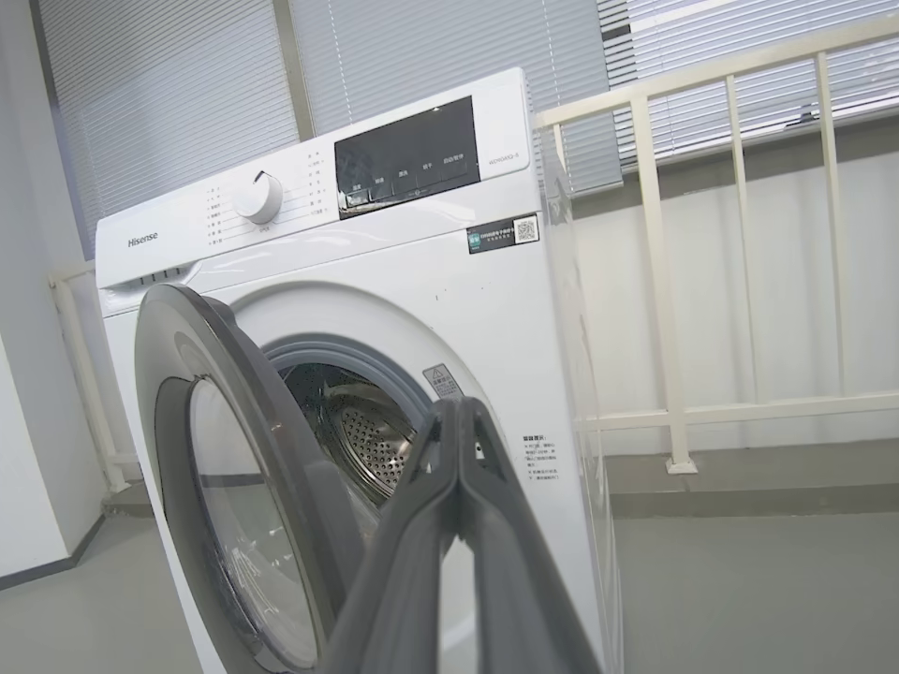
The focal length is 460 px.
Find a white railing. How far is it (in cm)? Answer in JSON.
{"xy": [737, 413], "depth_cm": 111.2}
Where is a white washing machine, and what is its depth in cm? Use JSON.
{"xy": [366, 249], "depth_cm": 45.8}
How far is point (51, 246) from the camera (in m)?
1.73
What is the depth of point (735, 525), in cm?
102.0
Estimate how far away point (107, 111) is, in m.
1.67
